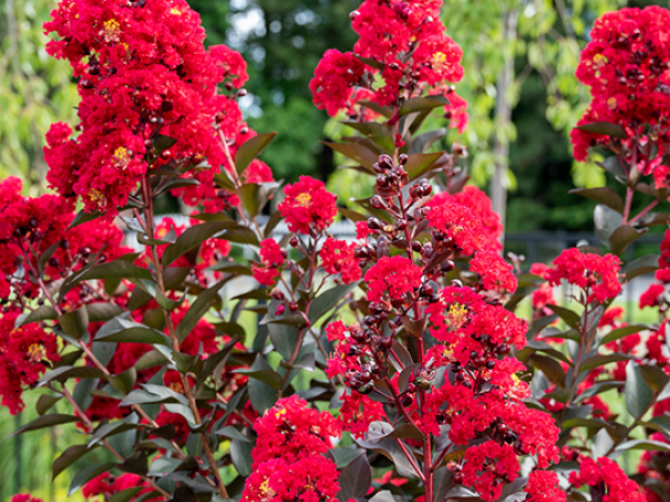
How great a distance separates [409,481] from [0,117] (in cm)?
236

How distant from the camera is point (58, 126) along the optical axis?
112cm

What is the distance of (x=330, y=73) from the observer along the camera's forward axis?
4.09 feet

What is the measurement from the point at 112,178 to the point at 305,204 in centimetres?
32

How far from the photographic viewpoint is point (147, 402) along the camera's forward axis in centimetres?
105

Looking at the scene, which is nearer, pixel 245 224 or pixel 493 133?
pixel 245 224

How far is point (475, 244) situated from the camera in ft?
2.87

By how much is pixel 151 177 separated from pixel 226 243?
29 cm

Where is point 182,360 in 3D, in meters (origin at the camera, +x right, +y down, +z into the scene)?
(-0.26, 0.18, 1.09)

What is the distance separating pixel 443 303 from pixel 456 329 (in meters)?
0.04

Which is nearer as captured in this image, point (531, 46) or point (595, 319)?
point (595, 319)

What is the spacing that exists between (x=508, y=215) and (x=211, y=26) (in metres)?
8.63

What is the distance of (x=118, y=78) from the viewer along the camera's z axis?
1.00m

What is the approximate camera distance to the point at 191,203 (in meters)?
1.36

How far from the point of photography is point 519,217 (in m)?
15.8

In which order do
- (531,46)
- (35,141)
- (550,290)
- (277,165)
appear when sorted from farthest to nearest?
(277,165)
(531,46)
(35,141)
(550,290)

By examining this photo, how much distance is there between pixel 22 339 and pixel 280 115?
13.8 m

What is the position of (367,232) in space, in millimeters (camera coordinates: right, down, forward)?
(51, -29, 1000)

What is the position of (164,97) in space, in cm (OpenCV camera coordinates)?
(-27, -25, 104)

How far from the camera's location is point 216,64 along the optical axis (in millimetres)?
1251

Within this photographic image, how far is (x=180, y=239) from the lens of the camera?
3.60ft

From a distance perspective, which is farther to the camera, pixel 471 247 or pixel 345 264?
pixel 345 264

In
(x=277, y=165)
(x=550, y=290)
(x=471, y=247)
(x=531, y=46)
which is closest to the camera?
(x=471, y=247)
